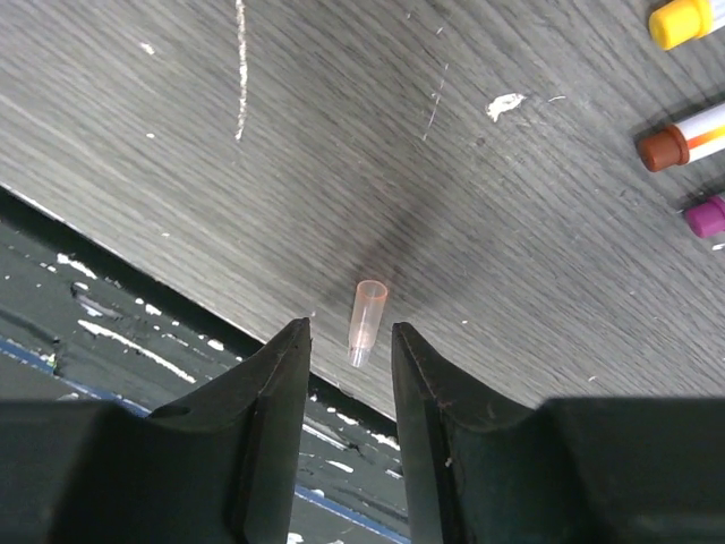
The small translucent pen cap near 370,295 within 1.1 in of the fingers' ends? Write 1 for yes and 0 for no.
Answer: 1
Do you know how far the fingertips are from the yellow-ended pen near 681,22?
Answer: 4.5 in
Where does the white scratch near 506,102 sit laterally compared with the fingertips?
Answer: 1.6 in right
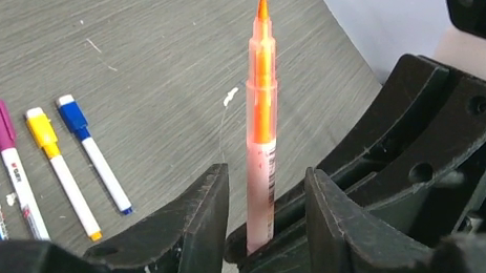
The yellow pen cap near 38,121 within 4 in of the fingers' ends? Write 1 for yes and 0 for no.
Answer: 0
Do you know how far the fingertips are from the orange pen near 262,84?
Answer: 1.5 in
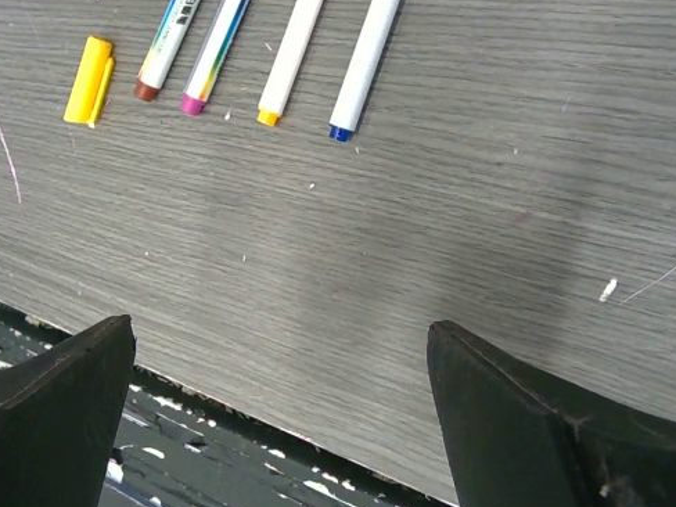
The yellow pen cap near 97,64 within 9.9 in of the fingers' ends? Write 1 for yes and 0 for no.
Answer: 1
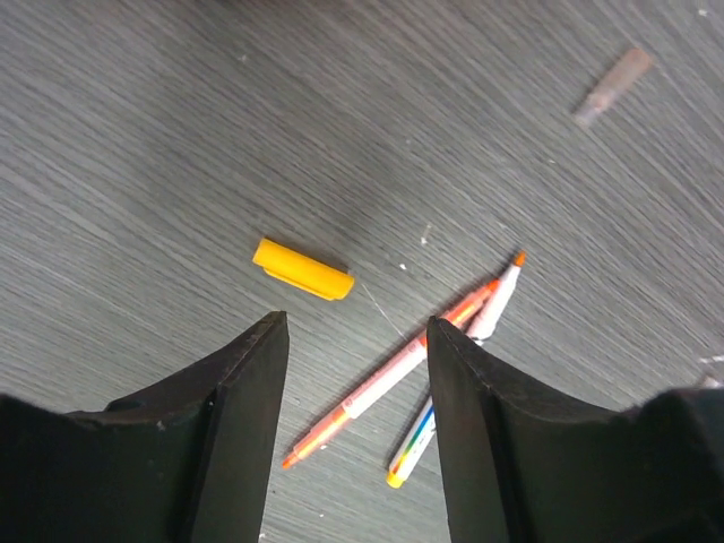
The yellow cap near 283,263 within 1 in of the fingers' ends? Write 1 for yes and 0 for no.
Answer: 0
